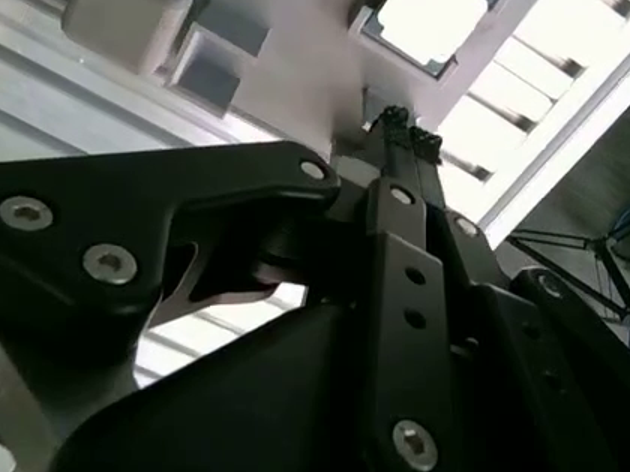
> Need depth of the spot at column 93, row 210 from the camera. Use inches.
3.2
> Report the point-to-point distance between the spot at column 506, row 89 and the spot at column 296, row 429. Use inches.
11.6
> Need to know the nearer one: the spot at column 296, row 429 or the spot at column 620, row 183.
spot at column 296, row 429
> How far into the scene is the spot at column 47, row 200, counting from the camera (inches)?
3.1
